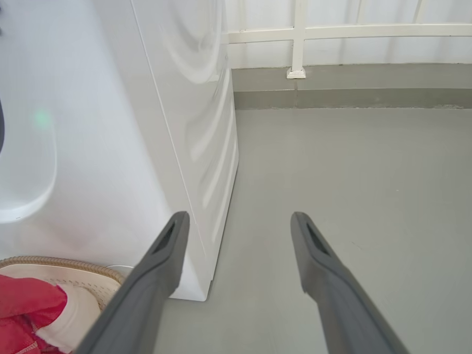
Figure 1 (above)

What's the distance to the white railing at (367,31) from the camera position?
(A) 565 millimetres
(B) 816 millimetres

B

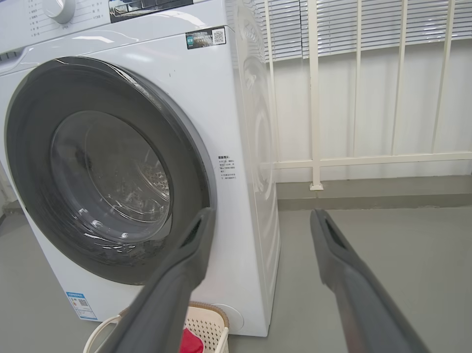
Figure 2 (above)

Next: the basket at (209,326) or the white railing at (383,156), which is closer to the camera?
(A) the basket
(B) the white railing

A

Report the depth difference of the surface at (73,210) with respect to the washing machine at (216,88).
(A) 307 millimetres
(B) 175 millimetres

B

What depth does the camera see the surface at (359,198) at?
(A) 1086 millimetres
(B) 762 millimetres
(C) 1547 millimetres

A

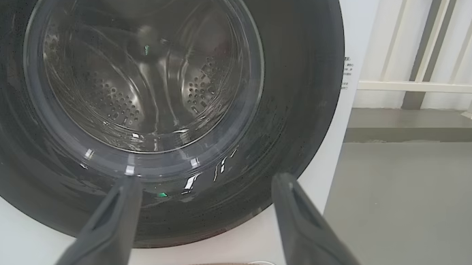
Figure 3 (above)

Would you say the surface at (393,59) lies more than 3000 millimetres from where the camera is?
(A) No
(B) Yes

A

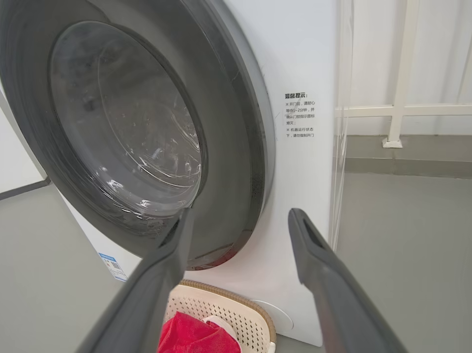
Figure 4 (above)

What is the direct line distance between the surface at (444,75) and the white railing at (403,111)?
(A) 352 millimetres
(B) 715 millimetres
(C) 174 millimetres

C

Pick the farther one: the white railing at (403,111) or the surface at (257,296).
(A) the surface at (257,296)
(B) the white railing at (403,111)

B

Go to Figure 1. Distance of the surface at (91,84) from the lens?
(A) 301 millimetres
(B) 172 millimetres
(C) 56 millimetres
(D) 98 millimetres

B

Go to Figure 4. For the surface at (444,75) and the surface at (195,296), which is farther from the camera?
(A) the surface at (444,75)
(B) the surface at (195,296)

A

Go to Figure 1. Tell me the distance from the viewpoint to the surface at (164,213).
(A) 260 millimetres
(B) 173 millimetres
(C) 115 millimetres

A

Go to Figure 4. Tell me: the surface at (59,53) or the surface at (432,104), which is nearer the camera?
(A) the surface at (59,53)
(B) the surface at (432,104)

A

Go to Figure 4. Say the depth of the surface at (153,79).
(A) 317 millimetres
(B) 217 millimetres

A

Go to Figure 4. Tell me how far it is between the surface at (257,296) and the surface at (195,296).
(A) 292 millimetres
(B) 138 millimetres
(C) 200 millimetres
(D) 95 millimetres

B

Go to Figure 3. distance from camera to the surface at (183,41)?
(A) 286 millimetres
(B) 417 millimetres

B

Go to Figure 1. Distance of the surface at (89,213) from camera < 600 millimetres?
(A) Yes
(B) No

A

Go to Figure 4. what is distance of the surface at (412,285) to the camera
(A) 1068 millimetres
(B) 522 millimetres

B

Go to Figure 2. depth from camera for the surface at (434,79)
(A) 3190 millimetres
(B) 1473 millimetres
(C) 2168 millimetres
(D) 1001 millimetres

D

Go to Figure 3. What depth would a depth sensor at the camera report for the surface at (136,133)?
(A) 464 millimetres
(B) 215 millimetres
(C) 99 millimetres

A

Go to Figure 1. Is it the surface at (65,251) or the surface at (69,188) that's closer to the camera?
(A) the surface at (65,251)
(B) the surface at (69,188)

B

